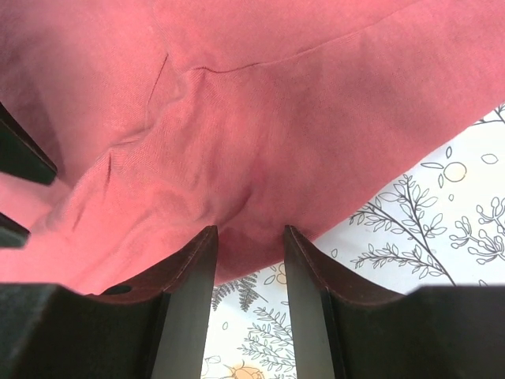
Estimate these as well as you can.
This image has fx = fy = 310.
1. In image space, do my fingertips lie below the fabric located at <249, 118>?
yes
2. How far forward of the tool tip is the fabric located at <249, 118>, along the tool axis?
32 millimeters
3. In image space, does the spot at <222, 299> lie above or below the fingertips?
below
